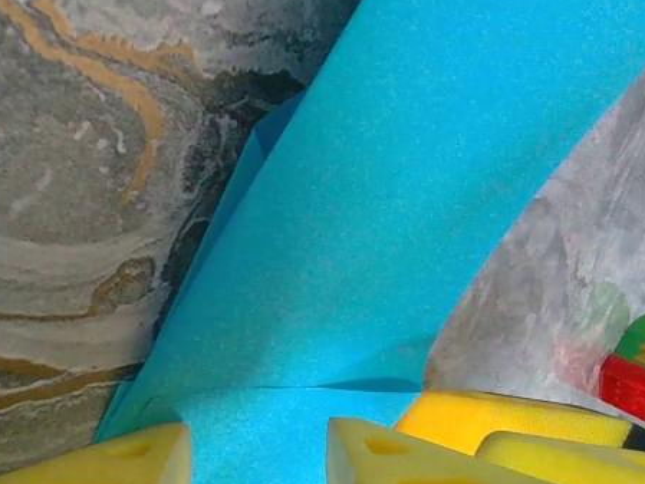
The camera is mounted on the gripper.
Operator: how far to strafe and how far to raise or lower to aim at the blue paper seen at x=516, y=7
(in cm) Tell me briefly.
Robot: 5.2 centimetres to the right and 6.5 centimetres up, roughly.
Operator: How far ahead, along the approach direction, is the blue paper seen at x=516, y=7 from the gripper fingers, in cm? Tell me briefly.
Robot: 5.1 centimetres or so.
